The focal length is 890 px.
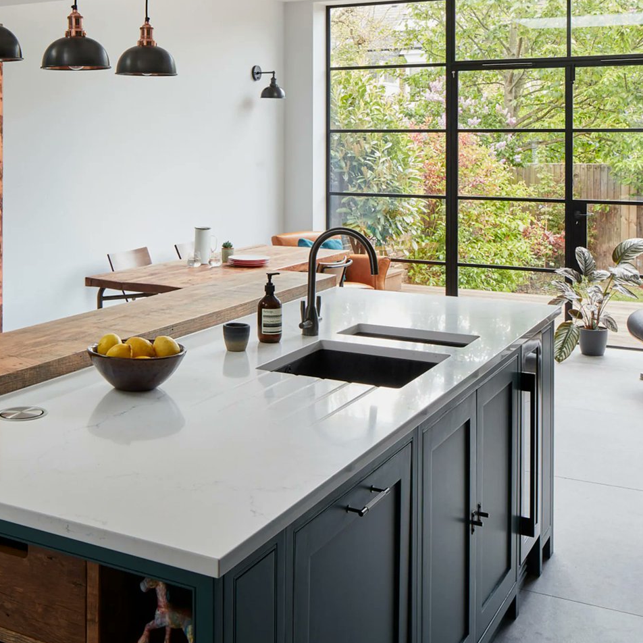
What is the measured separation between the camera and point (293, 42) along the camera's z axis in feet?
27.7

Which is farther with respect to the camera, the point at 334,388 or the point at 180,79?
the point at 180,79

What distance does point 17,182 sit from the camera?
5687 mm

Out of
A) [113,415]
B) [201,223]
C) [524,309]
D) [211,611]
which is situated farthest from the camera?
[201,223]

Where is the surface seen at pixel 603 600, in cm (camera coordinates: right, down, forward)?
(96, 95, 300)

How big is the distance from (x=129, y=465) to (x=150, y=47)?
7.03ft

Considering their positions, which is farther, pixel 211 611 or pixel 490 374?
pixel 490 374

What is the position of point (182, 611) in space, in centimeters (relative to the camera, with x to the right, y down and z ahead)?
(-24, 50, 152)

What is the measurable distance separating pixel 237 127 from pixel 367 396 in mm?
6140

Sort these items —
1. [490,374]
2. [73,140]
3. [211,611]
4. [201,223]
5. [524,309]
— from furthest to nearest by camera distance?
[201,223] → [73,140] → [524,309] → [490,374] → [211,611]

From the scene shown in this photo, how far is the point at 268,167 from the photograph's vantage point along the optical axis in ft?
27.6

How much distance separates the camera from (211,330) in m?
2.93

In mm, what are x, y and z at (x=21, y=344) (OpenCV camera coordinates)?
(-822, 62, 2437)

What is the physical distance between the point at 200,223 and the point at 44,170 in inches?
71.2

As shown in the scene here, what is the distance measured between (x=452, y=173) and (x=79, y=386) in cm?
630

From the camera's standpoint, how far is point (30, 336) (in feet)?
8.37

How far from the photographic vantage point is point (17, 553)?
1557 mm

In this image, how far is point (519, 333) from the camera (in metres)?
2.87

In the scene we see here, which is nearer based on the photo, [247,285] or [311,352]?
[311,352]

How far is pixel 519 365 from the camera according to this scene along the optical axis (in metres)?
2.84

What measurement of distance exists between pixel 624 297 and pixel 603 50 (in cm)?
204

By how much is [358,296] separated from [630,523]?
1458mm

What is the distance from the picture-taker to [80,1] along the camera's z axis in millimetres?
5879
